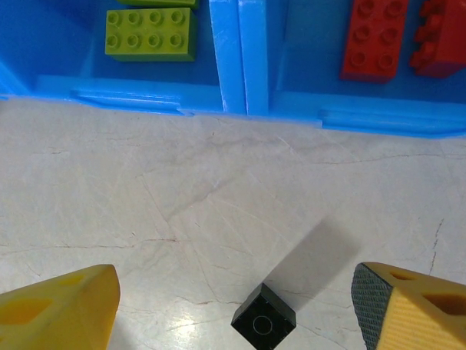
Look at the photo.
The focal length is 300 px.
Trading the positions of the red lego at pixel <377, 25> and the black cube at pixel <264, 319>, which of them, the black cube at pixel <264, 319> or the red lego at pixel <377, 25>, moves to the right? the black cube
If each object's y is its pixel distance from the top edge of the image, which is nearer zero, the red lego at pixel <377, 25> or the black cube at pixel <264, 319>? the red lego
In a NumPy image array indexed as img[row, col] with row 0 at the top, is the row index of the black cube at pixel <264, 319> larger than that of the red lego at pixel <377, 25>? yes
Sweeping across the picture rightward, which of the red lego at pixel <377, 25> or the black cube at pixel <264, 319> gets touched first? the black cube
